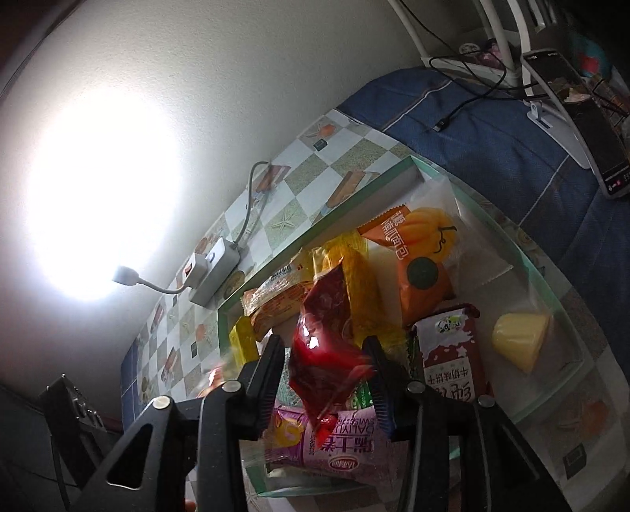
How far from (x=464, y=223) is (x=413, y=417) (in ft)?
0.438

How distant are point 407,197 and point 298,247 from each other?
126mm

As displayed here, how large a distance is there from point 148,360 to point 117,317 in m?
0.197

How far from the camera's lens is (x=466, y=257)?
5.36 inches

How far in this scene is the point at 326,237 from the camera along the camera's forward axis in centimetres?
25.2

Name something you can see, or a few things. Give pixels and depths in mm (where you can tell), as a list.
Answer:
- red foil packet [326,339]: 98 mm
- blue cloth [493,150]: 182 mm
- stand [562,136]

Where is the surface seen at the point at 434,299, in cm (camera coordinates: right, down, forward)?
(7.8, 1.5, 15.2)

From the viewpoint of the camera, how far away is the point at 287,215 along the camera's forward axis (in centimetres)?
33.0

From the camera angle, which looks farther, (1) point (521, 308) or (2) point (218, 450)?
(1) point (521, 308)

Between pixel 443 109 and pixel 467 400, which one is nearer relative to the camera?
pixel 467 400

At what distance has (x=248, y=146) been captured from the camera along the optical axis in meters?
0.390

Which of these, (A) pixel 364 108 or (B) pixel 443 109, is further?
(A) pixel 364 108

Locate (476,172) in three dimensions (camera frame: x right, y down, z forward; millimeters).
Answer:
(156, -105, 188)

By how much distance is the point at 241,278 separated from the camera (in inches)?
13.45

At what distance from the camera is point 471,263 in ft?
0.448

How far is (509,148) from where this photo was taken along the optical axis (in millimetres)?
170

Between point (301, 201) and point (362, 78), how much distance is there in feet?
1.005

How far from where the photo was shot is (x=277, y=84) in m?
0.323
